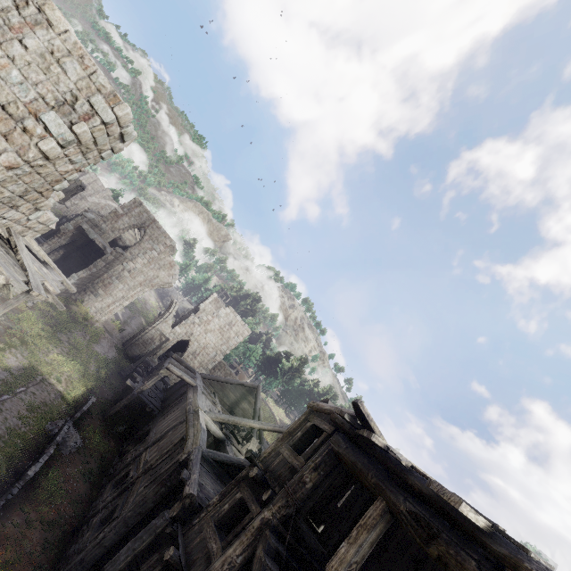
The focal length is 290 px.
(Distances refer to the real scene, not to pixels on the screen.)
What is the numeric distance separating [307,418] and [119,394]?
18.8 meters

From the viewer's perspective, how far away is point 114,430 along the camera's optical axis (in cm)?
1819

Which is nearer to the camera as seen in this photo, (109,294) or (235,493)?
(235,493)

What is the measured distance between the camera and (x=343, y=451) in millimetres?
7168

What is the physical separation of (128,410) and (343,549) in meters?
21.3

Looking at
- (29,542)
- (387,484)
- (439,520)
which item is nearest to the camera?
(439,520)

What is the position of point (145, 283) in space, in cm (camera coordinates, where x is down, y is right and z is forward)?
(-23, -1458, 2981)

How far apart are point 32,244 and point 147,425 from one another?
13365 mm

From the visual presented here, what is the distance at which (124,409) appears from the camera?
21219 millimetres

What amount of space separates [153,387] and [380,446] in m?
21.4

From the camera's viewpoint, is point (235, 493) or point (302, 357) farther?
point (302, 357)

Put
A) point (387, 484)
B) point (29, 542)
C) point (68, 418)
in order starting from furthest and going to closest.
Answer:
point (68, 418), point (29, 542), point (387, 484)

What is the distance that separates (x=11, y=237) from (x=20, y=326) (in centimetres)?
1226

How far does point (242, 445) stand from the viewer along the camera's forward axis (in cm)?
1730

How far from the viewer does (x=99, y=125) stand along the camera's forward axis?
24.8ft

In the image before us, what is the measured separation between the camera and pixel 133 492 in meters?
11.5

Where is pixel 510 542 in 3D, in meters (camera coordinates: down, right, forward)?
(3.57, 3.14, 3.97)

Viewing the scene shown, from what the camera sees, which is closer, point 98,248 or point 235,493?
point 235,493

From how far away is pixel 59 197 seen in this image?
38.9 ft

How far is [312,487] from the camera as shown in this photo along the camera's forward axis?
23.9ft

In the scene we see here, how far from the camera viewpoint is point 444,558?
435 cm

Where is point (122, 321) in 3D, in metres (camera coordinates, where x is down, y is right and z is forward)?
(4.27, -19.23, 33.72)

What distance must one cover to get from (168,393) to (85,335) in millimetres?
8514
